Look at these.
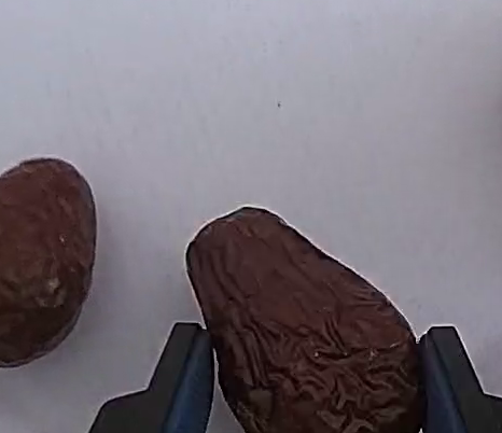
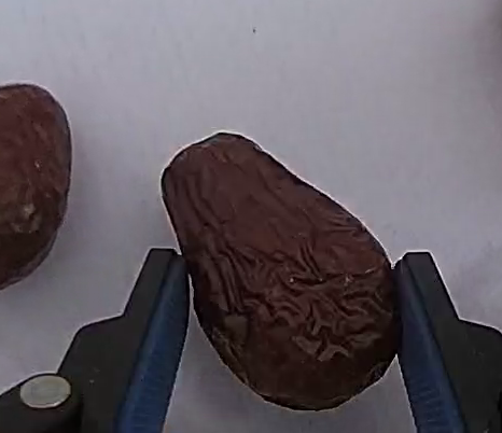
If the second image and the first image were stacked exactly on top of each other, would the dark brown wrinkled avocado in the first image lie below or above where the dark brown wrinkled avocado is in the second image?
Below
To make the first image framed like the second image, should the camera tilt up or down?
Down
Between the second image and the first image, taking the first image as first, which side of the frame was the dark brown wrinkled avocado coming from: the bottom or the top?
The bottom
